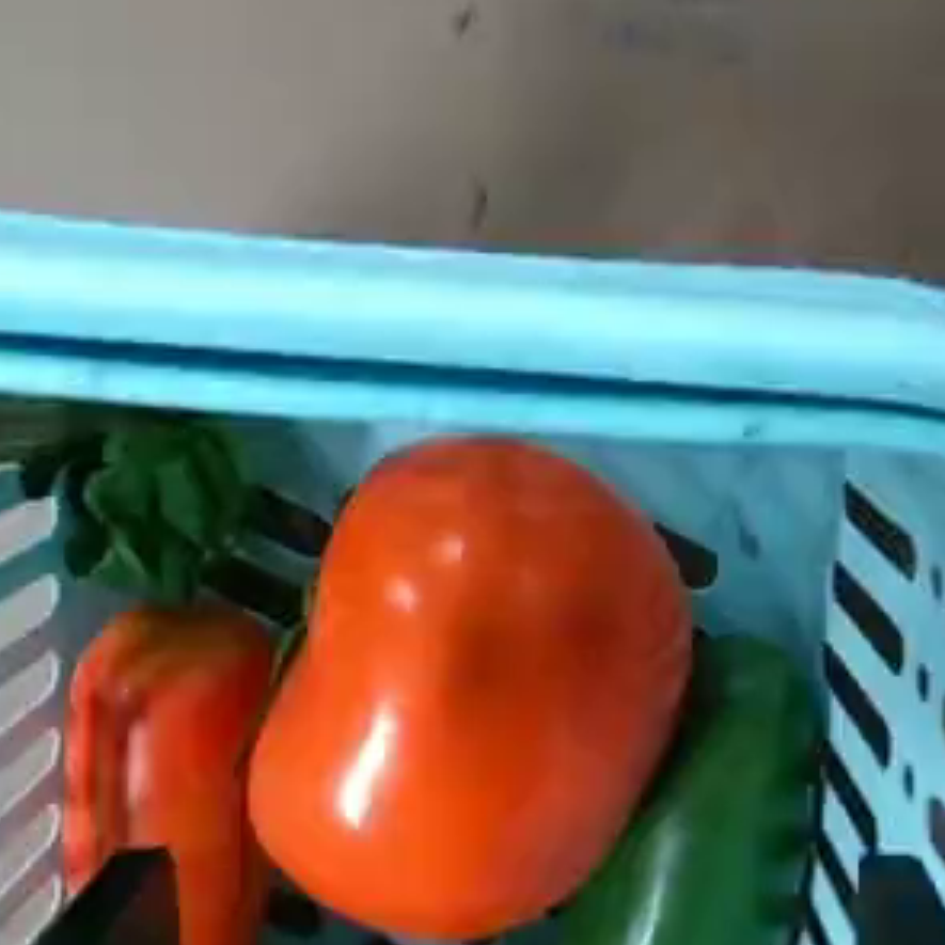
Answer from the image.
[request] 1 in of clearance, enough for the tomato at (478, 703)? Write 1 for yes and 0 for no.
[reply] 0
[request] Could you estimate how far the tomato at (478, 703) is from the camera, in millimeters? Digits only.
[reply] 194
